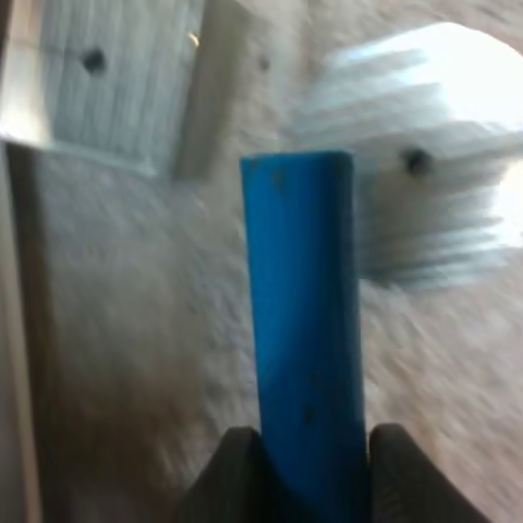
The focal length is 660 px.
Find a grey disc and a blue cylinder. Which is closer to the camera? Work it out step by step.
Grey disc: at (446, 119), depth ≈ 11.9 cm
Blue cylinder: at (296, 193), depth ≈ 8.3 cm
Comparison: 8.3 < 11.9
Closer to the camera: blue cylinder
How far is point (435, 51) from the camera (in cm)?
11.7
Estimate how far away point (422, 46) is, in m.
0.118
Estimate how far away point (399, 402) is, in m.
0.163
